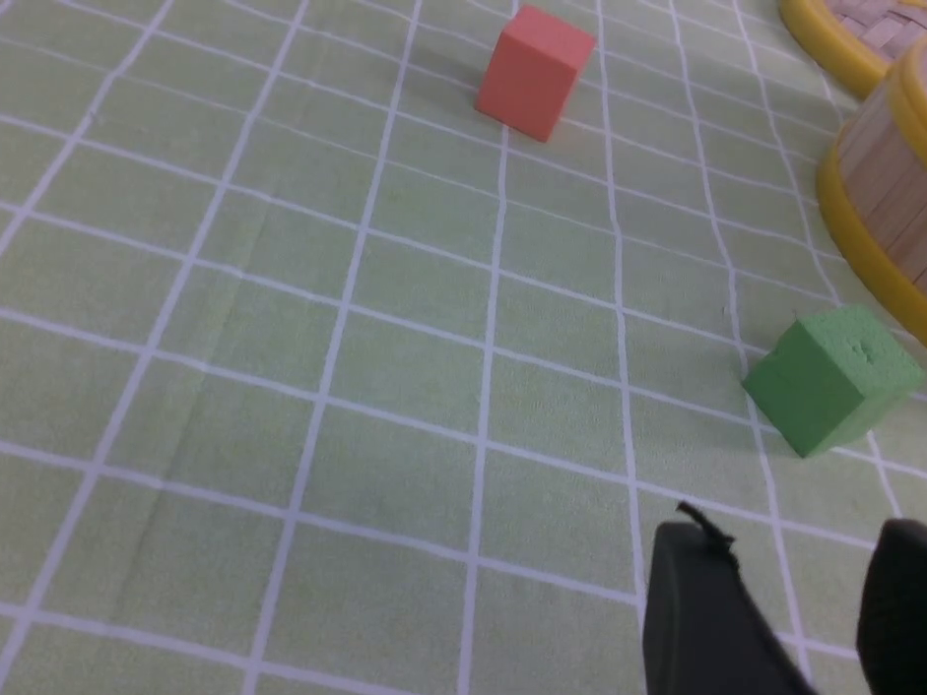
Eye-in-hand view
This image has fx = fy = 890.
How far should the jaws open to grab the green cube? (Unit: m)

0.049 meters.

